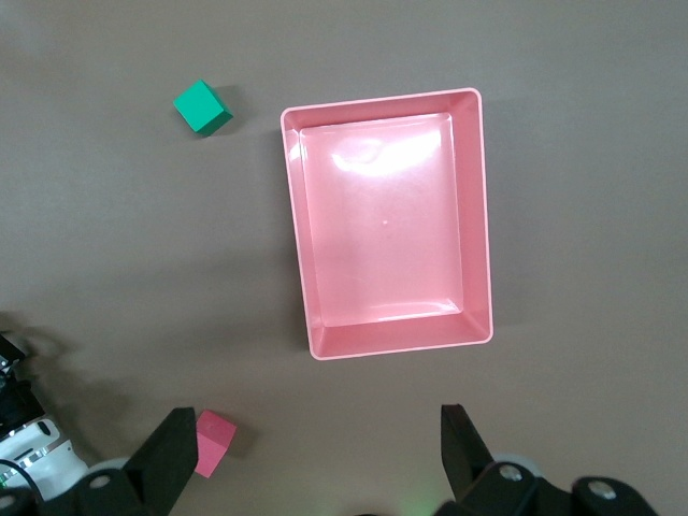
The lateral move that lines the hand up with the pink tray at (x=478, y=215) is 18.5 centimeters right.
Projected onto the approach axis, the distance from the fingertips to the pink tray at (x=478, y=215) comes to 38.0 centimeters.
The tool-frame vertical offset from the gripper line to the pink tray at (x=478, y=215) comes out to 7.3 centimeters up.
